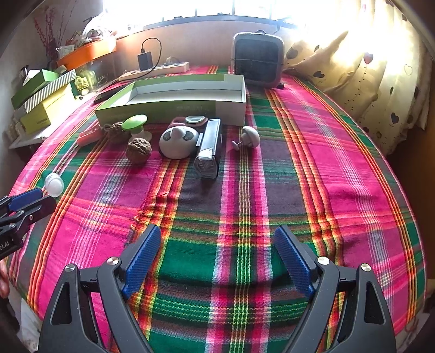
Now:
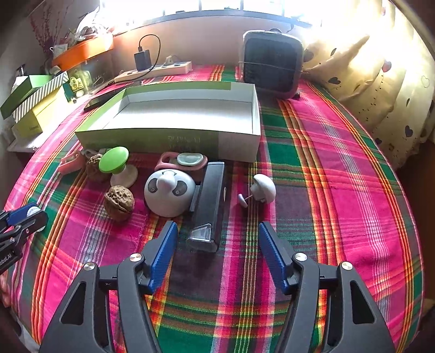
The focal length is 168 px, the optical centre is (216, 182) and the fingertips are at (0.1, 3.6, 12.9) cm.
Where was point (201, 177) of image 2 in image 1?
[203, 129]
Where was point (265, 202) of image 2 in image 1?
[252, 147]
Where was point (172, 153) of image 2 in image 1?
[181, 117]
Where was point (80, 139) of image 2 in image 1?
[98, 118]
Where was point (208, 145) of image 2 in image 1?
[208, 112]
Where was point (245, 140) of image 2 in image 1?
[237, 107]
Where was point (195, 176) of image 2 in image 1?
[199, 129]
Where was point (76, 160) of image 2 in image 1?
[95, 132]
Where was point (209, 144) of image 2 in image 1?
[209, 111]
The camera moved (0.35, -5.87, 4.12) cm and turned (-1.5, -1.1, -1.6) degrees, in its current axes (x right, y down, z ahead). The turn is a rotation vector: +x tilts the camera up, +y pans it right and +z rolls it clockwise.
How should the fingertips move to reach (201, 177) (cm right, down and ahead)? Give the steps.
Match in image 1: (203, 129)
Lens distortion: small
Corrected for the turn = (203, 129) rotated by (1.5, 1.1, 1.6) degrees = (208, 124)
Shift in y = 124 - 177 = -53 px
Pixels from centre = 124 - 182 = -58 px
Depth = (focal length * move down - pixels from centre * move ahead) / shift = (168 * (-5.87) - (-58) * 4.12) / (-53) = (-986.16 - (-238.96)) / (-53) = -747.2 / (-53) = 14.1 cm
Right of the camera = (x - centre x) * depth / focal length = (201 - 216) * 14.1 / 168 = -1.3 cm
Down from the camera = (y - centre y) * depth / focal length = (177 - 182) * 14.1 / 168 = -0.4 cm
Offset = (right, down, depth) - fingertips = (-1.3, -0.4, 14.1) - (0.1, 3.6, 12.9) = (-1.4, -4.0, 1.2) cm
Between the fingers? no
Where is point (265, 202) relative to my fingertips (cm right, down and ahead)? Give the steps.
Match in image 1: (252, 147)
Lens distortion: small
Corrected for the turn = (252, 147) rotated by (1.5, 1.1, 1.6) degrees = (257, 143)
Shift in y = 143 - 202 = -59 px
Pixels from centre = 143 - 182 = -39 px
Depth = (focal length * move down - pixels from centre * move ahead) / shift = (168 * (-5.87) - (-39) * 4.12) / (-59) = (-986.16 - (-160.68)) / (-59) = -825.48 / (-59) = 14.0 cm
Right of the camera: about 4.3 cm
Down from the camera: about 1.8 cm
Offset = (right, down, depth) - fingertips = (4.3, 1.8, 14.0) - (0.1, 3.6, 12.9) = (4.2, -1.8, 1.1) cm
Between the fingers? no
